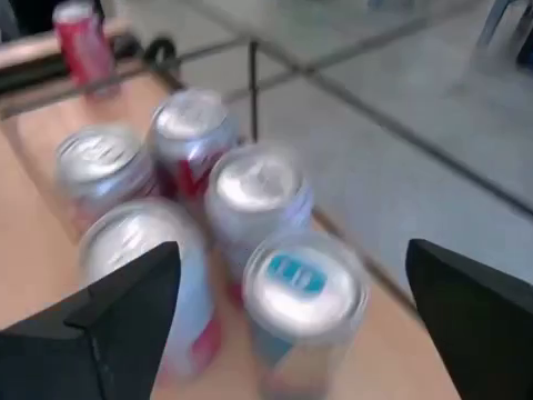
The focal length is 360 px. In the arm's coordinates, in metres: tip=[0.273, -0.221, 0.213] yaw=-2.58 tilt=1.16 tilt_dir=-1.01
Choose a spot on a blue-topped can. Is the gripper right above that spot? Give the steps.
Blue-topped can: pixel (302, 291)
Going straight down, the gripper lands at: (283, 326)
Offset right in the image ≈ 0.008 m
Offset up in the image ≈ 0.014 m
Image right, in the arm's axes = (cos(yaw), sin(yaw)) = (cos(-2.58), sin(-2.58)) = (-0.846, -0.533)
Image up, in the arm's axes = (-sin(yaw), cos(yaw)) = (0.533, -0.846)
Move = offset right × image right + offset up × image up = 0.008 × (-0.846, -0.533) + 0.014 × (0.533, -0.846) = (0.001, -0.016) m
New position = tip + move = (0.273, -0.221) + (0.001, -0.016) = (0.274, -0.237) m
Length of the move = √(0.001² + (-0.016)²) = 0.016 m
Lined up (within 0.02 m)? 0.016 < 0.02, so yes
